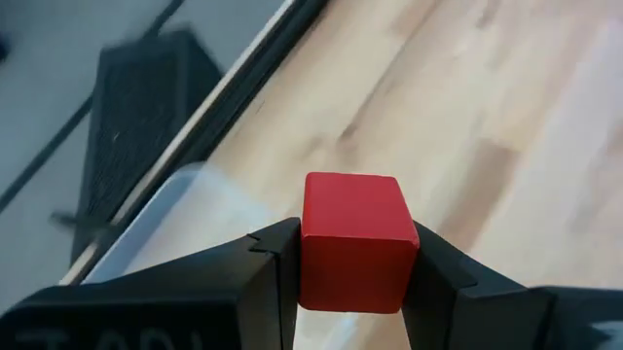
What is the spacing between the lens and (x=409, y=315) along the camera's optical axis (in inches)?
3.30

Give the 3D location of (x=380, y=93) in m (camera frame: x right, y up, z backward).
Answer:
(0.060, 0.078, -0.291)

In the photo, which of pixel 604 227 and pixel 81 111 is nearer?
pixel 604 227

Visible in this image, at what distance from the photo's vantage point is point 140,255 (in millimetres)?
285

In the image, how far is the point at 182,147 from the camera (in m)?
0.31

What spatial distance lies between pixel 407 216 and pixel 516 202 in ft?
0.64

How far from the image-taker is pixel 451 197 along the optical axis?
24.8cm

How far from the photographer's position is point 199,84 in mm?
707

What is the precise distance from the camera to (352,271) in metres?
0.08

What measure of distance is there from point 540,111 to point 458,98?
0.06 meters

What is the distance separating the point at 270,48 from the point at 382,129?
0.464ft

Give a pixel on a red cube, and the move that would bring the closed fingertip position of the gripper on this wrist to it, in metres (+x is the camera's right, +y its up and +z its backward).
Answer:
(352, 241), offset (-0.001, 0.003, 0.030)

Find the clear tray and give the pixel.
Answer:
(166,224)

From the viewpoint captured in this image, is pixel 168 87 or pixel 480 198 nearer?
pixel 480 198

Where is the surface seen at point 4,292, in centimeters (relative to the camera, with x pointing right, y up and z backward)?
(-130.6, -48.0, -131.6)

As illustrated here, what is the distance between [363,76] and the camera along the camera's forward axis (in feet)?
0.98

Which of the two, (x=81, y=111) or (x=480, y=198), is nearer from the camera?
(x=480, y=198)

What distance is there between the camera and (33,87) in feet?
5.62

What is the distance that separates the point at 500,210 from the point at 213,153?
0.831ft
